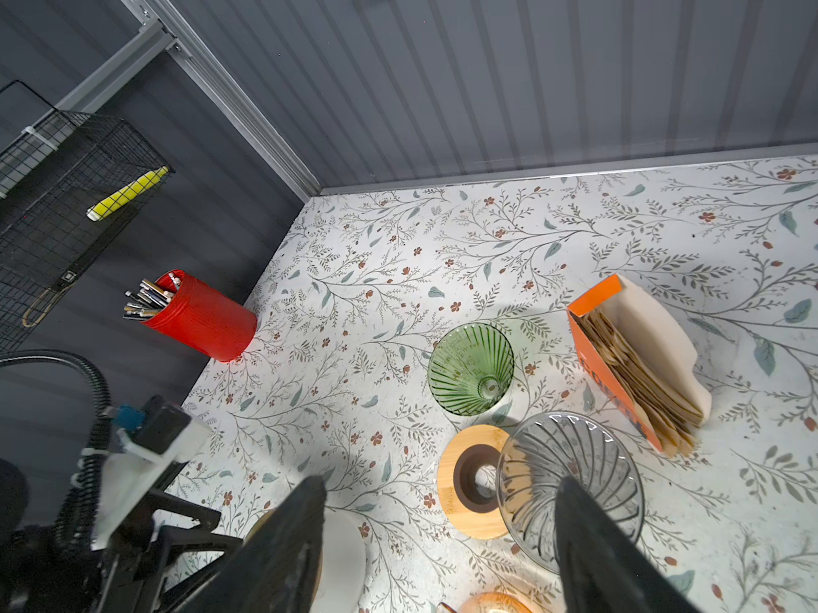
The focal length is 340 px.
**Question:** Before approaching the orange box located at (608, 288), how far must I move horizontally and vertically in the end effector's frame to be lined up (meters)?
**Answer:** 0.153 right, 0.042 down

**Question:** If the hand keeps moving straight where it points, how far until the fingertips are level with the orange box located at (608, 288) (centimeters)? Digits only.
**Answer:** 21.3

